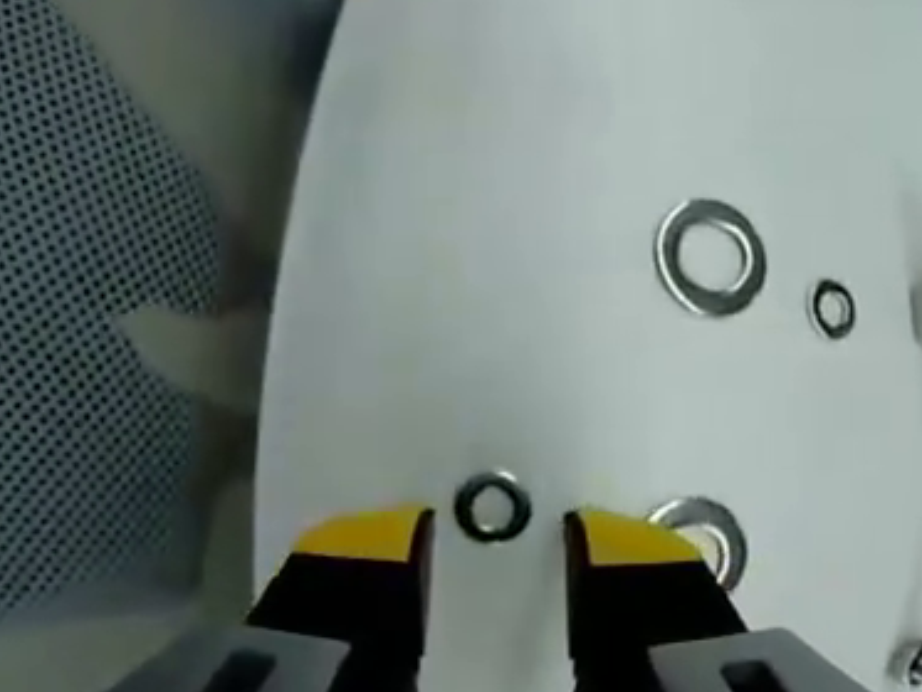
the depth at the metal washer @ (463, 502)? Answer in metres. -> 0.13 m
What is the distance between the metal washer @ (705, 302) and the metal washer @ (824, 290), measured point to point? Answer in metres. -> 0.04 m
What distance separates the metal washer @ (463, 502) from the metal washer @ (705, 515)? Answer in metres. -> 0.07 m
